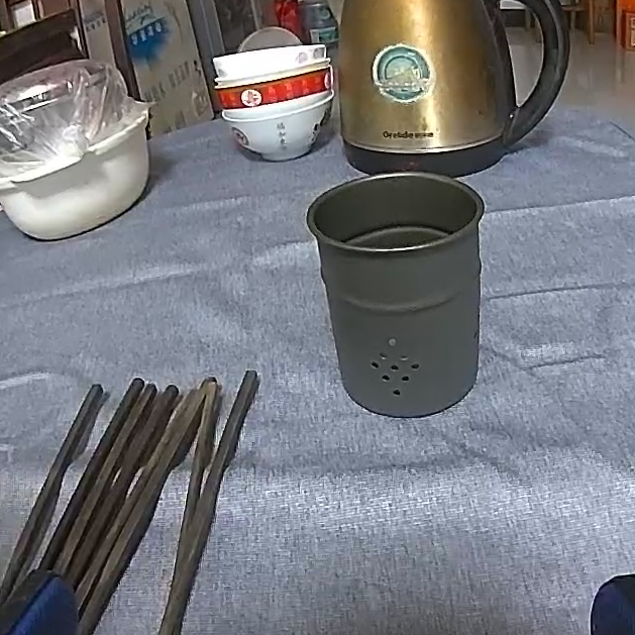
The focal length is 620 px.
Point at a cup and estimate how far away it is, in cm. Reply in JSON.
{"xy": [399, 294], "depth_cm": 26.0}
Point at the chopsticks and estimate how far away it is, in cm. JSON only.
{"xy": [136, 521], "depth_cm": 27.7}
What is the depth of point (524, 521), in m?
0.255
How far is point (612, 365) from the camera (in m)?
0.316
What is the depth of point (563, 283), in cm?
37.8
